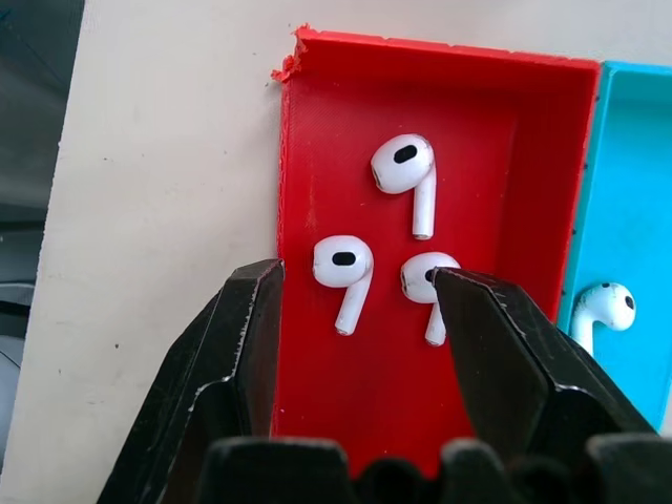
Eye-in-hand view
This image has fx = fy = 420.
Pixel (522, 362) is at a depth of 6.6 centimetres.
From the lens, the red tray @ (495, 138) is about 12.4 centimetres away.
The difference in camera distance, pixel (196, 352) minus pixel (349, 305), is -5.9 centimetres.
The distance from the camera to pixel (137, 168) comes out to 12.0 centimetres.
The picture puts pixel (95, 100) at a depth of 11.6 centimetres.
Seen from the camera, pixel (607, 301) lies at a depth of 13.1 centimetres.
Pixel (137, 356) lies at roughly 13.1 centimetres from the camera.
